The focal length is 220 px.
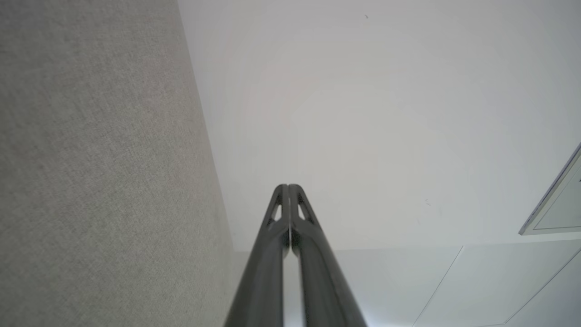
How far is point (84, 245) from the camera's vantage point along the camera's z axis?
0.508ft

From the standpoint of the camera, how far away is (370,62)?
20.48 inches

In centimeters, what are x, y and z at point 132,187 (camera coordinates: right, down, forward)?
(-14.5, 3.0, 20.3)

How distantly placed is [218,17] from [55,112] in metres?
0.432

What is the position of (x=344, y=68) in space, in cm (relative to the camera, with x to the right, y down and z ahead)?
(12.9, -20.3, 52.8)

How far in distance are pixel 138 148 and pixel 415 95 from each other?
0.585 m

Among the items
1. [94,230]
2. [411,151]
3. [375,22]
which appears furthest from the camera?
[411,151]

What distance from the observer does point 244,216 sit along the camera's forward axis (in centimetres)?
78.4

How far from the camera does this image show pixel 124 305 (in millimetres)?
189

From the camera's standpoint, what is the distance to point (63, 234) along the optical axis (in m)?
0.140

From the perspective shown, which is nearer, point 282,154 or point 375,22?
point 375,22

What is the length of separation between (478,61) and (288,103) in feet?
1.482

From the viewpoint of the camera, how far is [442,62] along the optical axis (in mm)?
507

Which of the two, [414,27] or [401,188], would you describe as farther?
[401,188]

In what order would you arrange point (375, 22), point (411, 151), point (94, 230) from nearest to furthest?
point (94, 230) < point (375, 22) < point (411, 151)

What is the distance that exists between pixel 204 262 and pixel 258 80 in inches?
16.04

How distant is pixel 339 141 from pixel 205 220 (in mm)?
405

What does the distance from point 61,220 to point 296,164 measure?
1.811 ft

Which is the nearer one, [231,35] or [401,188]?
[231,35]

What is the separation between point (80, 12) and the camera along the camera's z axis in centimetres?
15.6

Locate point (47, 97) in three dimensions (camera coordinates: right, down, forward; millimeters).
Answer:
(-152, -35, 133)

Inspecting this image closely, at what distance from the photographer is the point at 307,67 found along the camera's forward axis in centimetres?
52.9

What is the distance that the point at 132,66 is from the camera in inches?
8.32
